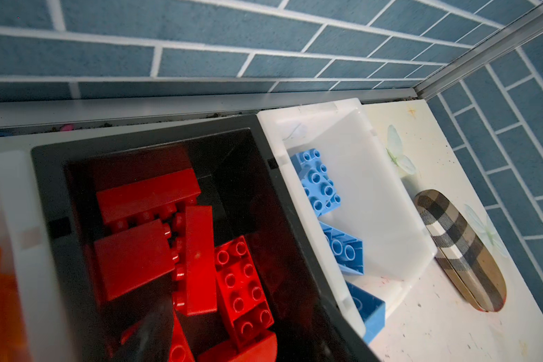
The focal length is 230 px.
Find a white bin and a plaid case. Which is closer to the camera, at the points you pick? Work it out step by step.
White bin: at (376, 215), depth ≈ 22.0 cm
Plaid case: at (465, 259), depth ≈ 29.2 cm
Compare the depths: 22.0 < 29.2
Closer: white bin
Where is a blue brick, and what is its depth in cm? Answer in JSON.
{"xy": [311, 170], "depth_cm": 21.3}
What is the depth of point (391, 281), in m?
0.217
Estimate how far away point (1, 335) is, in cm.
10.5
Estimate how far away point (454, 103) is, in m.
0.492
